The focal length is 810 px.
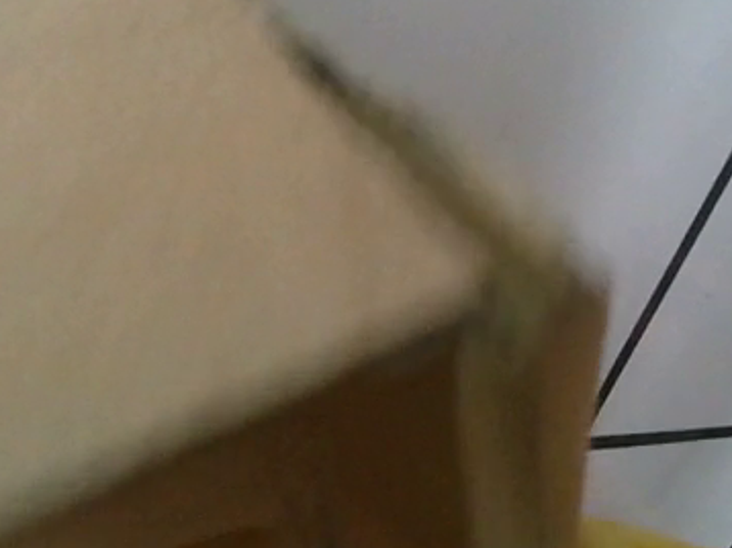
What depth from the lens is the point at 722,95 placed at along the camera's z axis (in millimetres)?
127

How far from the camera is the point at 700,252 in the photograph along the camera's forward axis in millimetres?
148

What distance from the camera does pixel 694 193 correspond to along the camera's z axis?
0.14m

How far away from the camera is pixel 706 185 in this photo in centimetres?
13.8

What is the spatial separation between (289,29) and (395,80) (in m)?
0.02

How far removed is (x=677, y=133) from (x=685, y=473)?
103 millimetres

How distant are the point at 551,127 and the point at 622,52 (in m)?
0.01

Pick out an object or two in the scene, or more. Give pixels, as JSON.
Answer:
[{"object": "paper box", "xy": [56, 238]}]

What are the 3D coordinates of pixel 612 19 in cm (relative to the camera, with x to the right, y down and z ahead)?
(3.4, -3.5, 10.9)

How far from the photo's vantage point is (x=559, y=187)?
4.79 inches

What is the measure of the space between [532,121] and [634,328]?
57mm

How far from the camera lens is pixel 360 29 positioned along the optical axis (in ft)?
0.30

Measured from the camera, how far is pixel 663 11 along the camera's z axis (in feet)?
0.37

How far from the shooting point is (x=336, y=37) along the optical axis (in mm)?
92

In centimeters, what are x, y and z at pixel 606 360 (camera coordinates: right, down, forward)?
(4.6, 1.7, 15.3)
